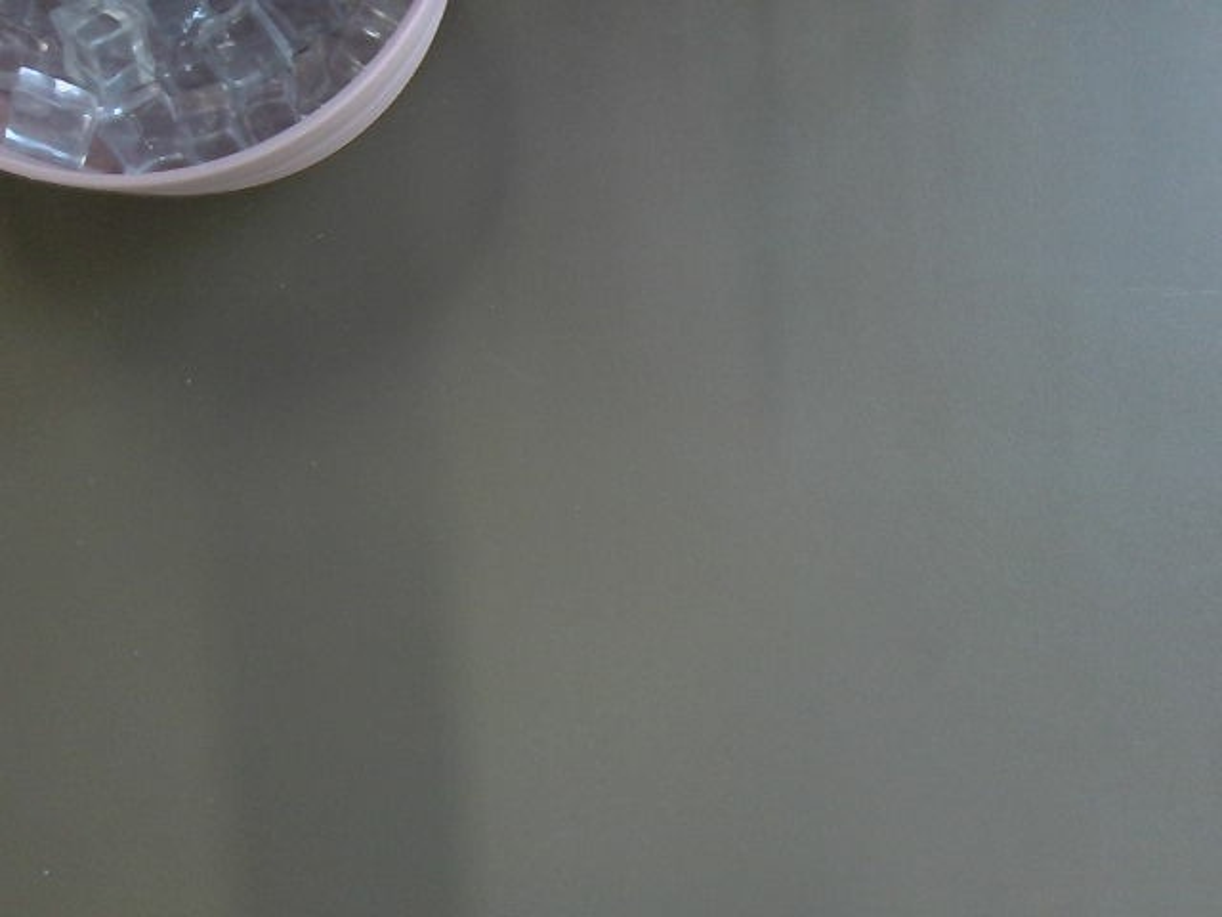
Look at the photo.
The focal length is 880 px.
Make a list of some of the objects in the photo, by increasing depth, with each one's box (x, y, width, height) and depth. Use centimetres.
clear plastic cube: [4, 67, 93, 101]; 28.1 cm
clear plastic cube: [294, 34, 48, 81]; 28.3 cm
clear plastic cube: [52, 0, 103, 103]; 28.4 cm
clear plastic cube: [197, 0, 95, 90]; 28.5 cm
clear plastic cube: [241, 75, 59, 66]; 28.7 cm
clear plastic cube: [97, 84, 94, 90]; 28.8 cm
clear plastic cube: [176, 84, 74, 78]; 28.9 cm

